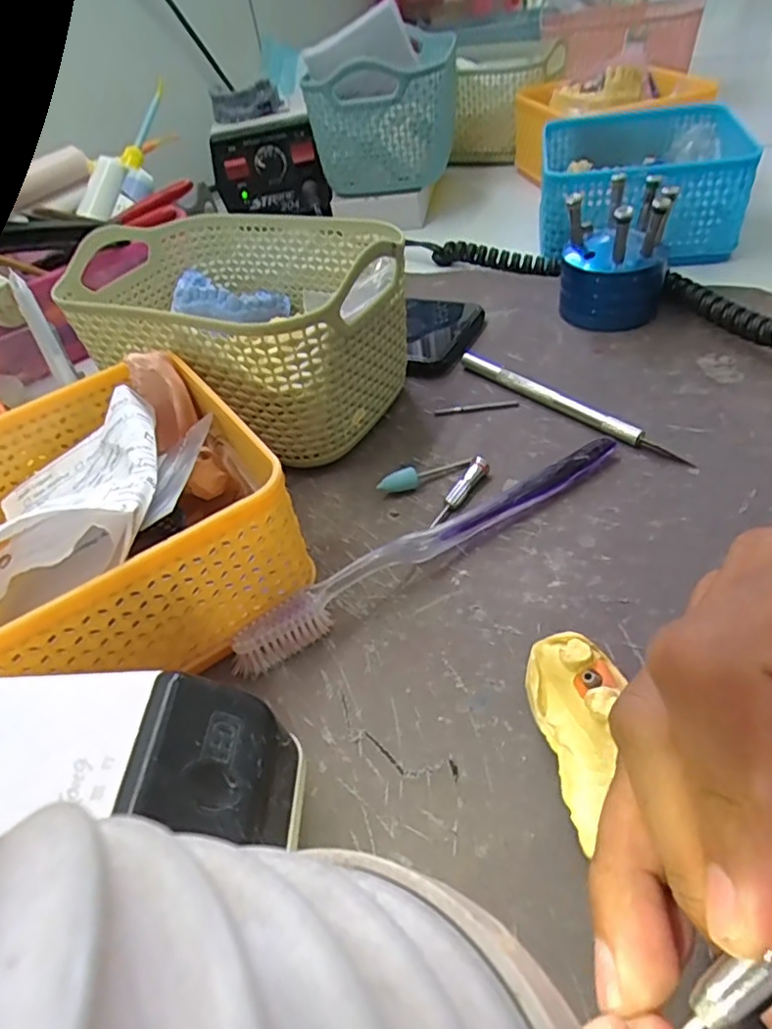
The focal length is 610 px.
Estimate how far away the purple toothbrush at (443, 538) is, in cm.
24.9
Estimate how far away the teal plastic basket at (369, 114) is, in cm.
52.5
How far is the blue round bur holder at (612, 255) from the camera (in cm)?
36.5
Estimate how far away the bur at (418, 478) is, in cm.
28.7
